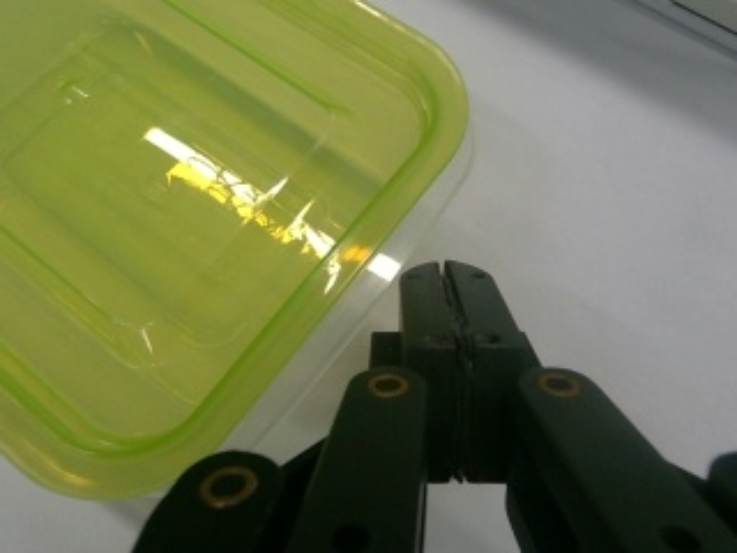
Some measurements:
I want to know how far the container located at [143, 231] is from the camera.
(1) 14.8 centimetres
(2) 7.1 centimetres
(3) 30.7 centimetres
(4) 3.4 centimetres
1
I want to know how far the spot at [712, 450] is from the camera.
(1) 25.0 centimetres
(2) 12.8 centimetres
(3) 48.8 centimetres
2
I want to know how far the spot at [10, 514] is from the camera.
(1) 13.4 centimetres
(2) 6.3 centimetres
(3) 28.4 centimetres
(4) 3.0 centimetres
1
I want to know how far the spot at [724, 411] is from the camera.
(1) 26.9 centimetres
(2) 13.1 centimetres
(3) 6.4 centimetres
2
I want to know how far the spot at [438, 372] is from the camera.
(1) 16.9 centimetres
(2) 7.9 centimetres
2
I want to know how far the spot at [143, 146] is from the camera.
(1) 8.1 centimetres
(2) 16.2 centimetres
2
